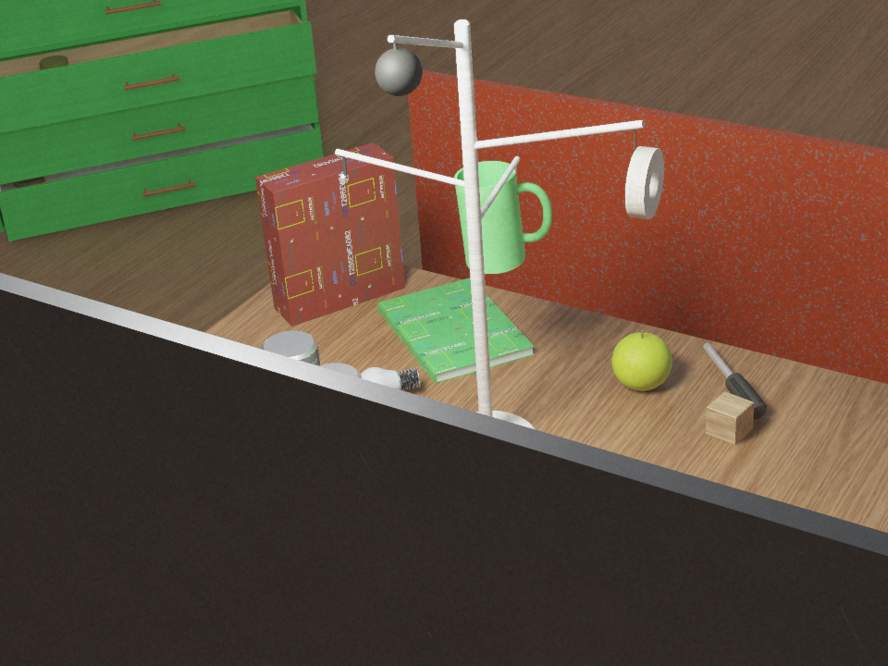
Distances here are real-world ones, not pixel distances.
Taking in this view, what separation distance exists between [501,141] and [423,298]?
0.527m

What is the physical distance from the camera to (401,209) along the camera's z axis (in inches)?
144.61

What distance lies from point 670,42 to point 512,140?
3.143m

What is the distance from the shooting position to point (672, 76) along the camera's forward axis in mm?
4278

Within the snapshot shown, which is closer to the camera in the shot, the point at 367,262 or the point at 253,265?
the point at 367,262

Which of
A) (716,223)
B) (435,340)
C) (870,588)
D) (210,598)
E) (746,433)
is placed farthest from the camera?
(716,223)

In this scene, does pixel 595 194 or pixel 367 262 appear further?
pixel 595 194

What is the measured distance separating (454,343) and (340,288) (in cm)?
19.7

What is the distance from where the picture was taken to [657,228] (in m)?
2.192

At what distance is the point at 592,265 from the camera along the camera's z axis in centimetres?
228.9

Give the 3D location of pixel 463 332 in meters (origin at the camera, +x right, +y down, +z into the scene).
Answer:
(0.026, -0.001, 1.924)

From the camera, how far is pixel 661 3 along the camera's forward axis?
4.797 metres

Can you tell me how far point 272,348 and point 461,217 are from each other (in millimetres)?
264

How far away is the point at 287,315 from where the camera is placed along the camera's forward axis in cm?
199.2

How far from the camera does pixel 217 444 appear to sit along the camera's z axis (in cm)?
114.0

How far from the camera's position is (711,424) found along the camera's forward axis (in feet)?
5.611

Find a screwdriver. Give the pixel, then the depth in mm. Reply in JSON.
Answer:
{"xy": [737, 383], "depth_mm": 1767}

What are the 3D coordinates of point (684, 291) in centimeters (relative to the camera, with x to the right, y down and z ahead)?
(35.9, -6.1, 222.2)
